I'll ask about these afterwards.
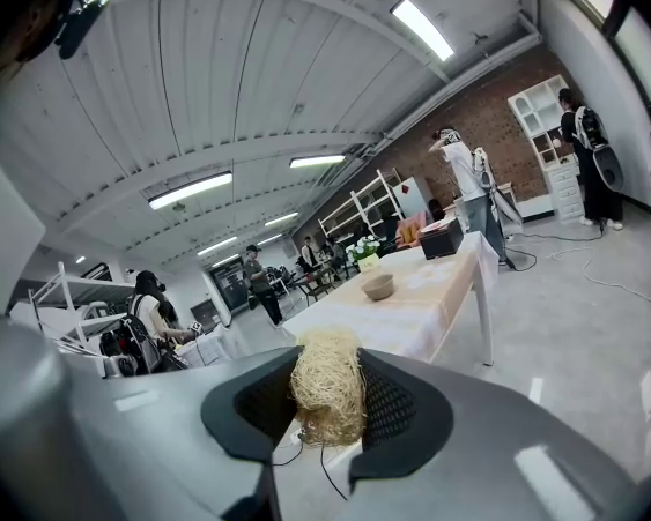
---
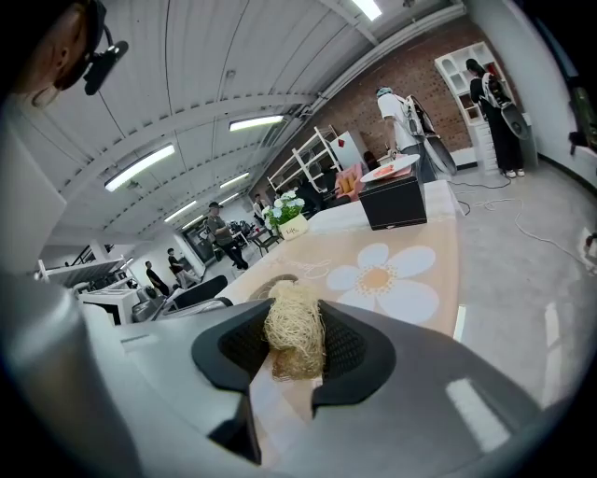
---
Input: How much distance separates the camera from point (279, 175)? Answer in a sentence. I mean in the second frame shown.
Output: Judging by eye, point (279, 175) is 4.61 metres from the camera.
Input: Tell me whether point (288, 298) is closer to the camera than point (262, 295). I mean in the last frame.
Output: Yes
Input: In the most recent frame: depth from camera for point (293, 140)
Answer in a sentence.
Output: Relative to the camera, point (293, 140) sits at a depth of 3.80 metres.
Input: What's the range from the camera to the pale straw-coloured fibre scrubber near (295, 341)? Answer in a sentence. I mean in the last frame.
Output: Along the camera's viewing axis, the pale straw-coloured fibre scrubber near (295, 341) is 0.08 metres out.
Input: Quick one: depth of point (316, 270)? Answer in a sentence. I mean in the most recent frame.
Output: From where the picture was taken, point (316, 270) is about 0.30 metres away.
